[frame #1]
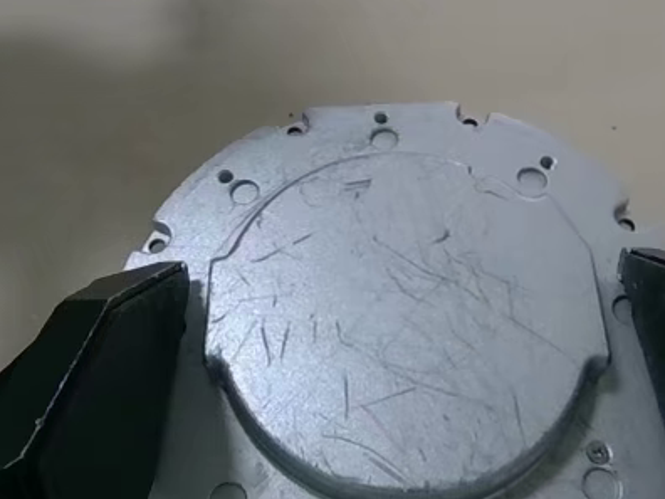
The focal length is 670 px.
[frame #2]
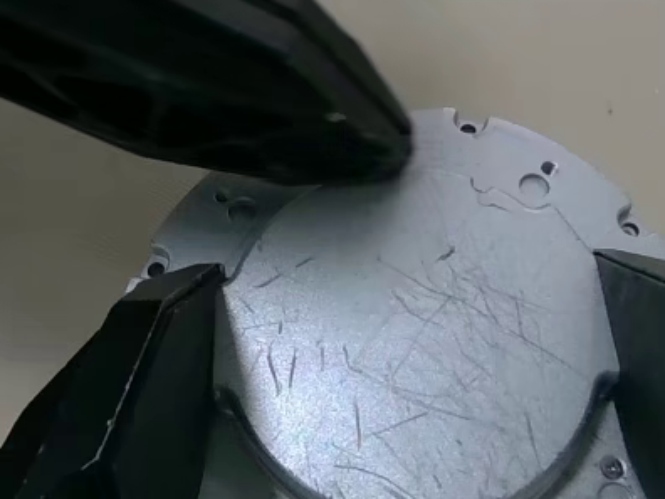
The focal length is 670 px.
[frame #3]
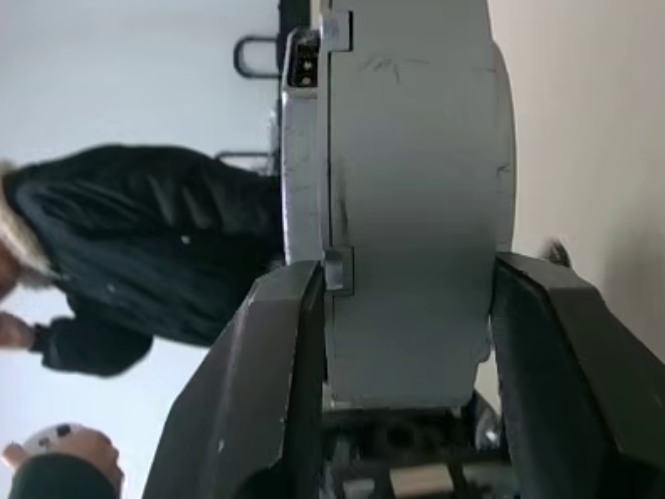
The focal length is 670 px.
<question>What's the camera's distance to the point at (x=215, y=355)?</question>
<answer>2.9 in</answer>
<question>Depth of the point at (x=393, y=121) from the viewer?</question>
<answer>3.7 in</answer>
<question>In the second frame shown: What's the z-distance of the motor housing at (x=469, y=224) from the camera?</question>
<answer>4.1 in</answer>
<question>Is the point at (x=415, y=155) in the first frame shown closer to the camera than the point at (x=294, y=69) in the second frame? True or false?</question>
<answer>False</answer>
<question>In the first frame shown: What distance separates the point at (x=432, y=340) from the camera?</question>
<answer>3.6 in</answer>
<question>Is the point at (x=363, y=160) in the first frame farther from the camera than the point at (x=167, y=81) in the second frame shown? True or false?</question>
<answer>True</answer>
